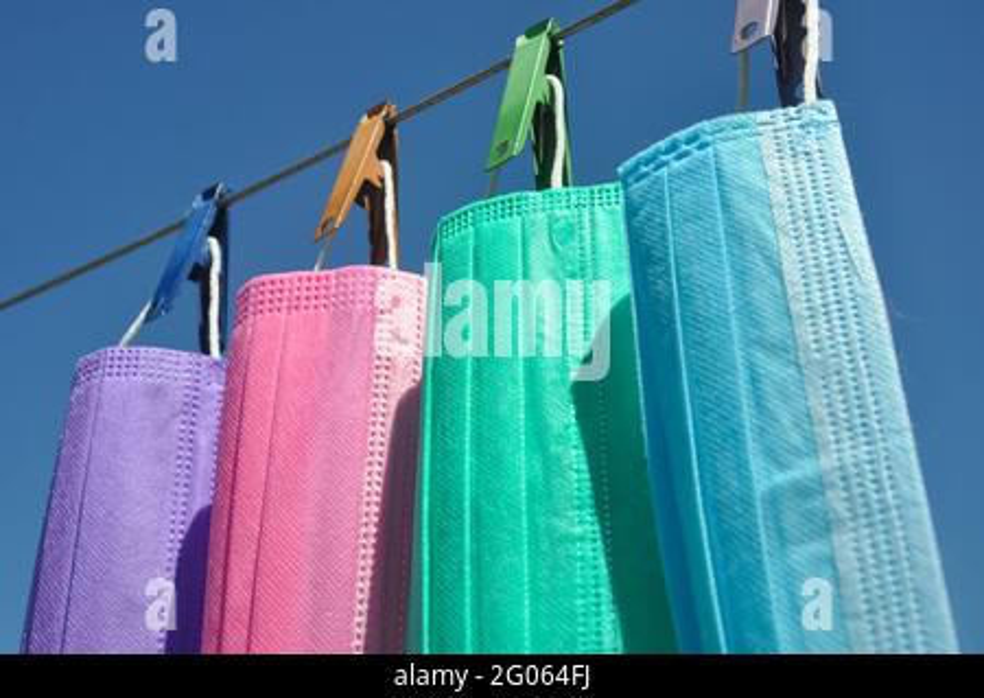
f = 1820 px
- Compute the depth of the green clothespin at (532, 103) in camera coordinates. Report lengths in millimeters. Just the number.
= 664
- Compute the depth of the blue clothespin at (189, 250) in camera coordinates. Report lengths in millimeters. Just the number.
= 777
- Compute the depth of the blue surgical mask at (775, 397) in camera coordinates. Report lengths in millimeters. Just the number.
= 535
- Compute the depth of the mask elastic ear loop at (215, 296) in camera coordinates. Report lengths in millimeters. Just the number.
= 769
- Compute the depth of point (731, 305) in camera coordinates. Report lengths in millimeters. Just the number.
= 548
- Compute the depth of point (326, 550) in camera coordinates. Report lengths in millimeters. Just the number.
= 620
